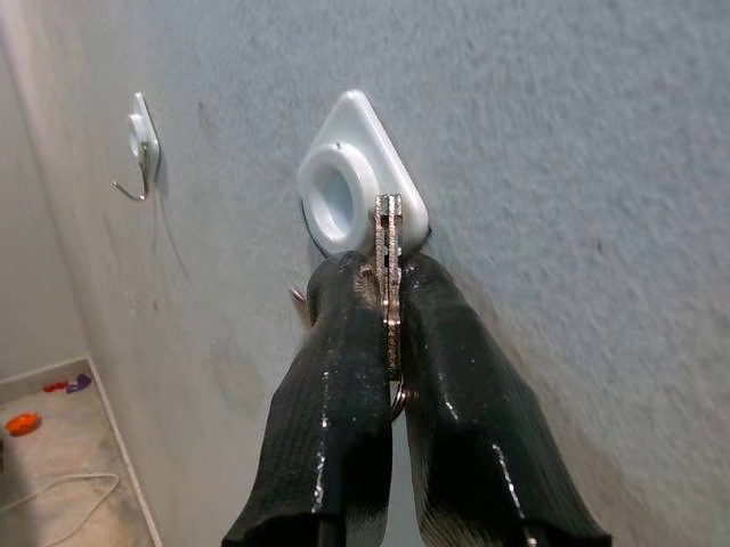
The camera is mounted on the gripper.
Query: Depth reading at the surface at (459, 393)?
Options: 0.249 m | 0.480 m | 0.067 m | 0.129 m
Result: 0.067 m
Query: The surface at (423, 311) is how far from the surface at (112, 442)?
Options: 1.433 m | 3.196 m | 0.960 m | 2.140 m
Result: 1.433 m
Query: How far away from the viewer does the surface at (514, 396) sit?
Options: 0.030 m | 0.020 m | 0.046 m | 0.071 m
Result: 0.071 m
